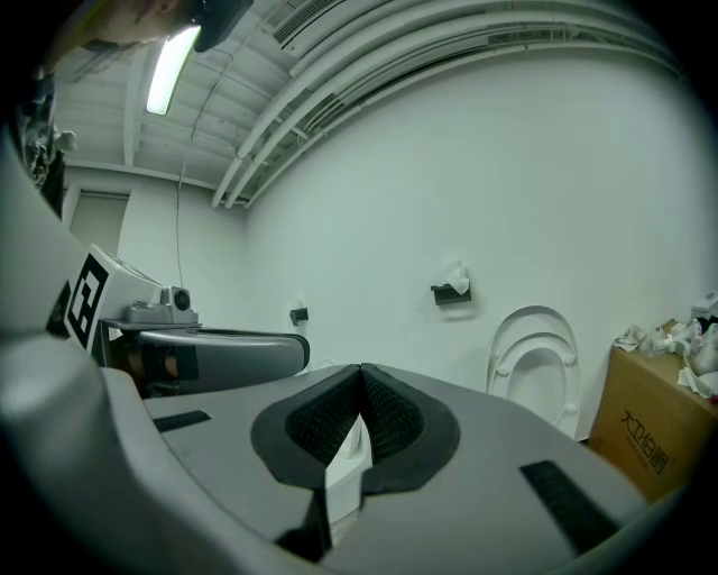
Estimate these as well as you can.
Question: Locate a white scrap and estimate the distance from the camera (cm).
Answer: (x=457, y=277), 67.4 cm

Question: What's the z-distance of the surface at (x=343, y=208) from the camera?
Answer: ~113.2 cm.

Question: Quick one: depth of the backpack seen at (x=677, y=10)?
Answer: I can't find the backpack in this picture.

